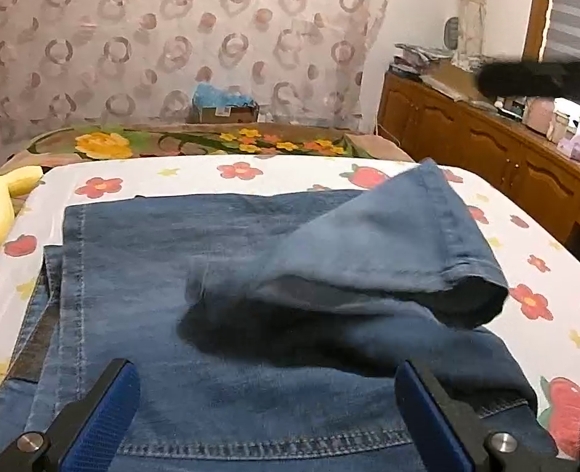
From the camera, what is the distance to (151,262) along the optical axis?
0.763ft

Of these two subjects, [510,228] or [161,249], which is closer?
[161,249]

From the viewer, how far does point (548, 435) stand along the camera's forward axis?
15.3 centimetres

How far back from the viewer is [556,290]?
13.16 inches

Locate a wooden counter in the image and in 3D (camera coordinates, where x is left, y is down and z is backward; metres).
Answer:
(553, 175), at (-1.009, -0.251, -1.184)

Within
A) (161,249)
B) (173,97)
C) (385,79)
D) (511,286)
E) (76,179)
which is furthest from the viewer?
(385,79)

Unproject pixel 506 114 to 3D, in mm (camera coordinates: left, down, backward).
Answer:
(-1073, -619, -1590)

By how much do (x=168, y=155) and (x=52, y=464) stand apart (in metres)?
1.147

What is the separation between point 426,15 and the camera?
78.68 inches

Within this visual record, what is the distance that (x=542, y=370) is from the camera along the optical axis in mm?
236

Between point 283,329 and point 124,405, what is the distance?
11.6 centimetres

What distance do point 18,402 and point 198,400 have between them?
99 millimetres

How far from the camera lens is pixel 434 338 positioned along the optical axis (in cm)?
18.7

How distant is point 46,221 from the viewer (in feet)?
1.008

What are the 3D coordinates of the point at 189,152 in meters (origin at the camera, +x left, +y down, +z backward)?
(0.313, -0.267, -1.147)

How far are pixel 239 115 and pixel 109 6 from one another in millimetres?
911

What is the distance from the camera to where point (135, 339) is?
18.7cm

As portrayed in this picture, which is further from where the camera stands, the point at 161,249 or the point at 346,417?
the point at 161,249
